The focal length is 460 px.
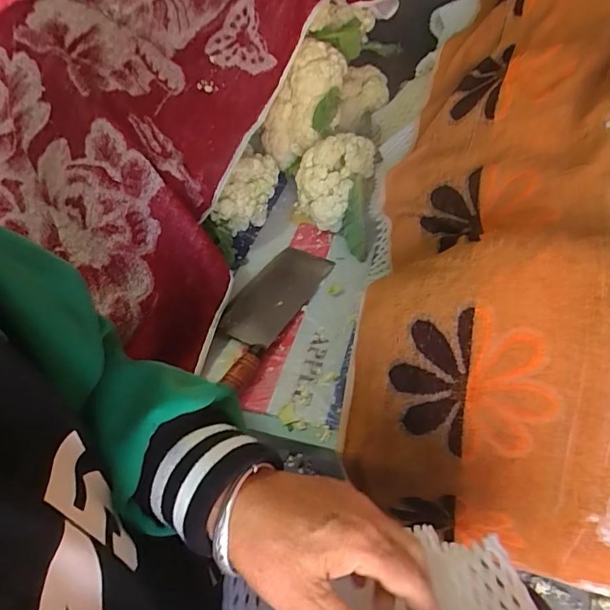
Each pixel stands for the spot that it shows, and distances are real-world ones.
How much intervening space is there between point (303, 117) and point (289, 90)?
4.9 cm

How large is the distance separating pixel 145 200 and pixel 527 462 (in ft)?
1.51

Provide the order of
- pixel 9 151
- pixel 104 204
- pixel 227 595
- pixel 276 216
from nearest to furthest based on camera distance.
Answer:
pixel 227 595, pixel 104 204, pixel 9 151, pixel 276 216

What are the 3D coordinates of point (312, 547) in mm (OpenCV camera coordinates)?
(4, 125, 234)

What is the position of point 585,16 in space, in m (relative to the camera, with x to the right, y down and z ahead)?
(0.347, -0.356, 0.563)

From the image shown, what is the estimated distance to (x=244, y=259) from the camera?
2.132 feet

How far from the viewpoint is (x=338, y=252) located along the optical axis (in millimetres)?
660

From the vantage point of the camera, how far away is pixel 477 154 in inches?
20.31

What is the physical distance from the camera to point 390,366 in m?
0.44

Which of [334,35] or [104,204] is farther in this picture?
[334,35]

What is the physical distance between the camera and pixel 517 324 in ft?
1.27

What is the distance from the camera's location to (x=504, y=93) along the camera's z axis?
0.54 meters

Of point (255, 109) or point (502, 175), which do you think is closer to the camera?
point (502, 175)

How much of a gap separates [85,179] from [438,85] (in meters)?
0.46

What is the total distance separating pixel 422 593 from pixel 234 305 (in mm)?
405

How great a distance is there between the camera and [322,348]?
54.8 centimetres

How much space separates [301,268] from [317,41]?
1.131 feet

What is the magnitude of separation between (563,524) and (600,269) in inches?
10.18

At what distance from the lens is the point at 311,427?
0.48m

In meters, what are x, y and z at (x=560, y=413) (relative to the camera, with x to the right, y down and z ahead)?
(0.222, 0.094, 0.394)

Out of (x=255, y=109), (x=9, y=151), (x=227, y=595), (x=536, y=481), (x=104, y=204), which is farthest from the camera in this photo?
(x=255, y=109)

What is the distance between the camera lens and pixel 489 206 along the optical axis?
48.2 centimetres

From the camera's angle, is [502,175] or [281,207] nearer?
[502,175]
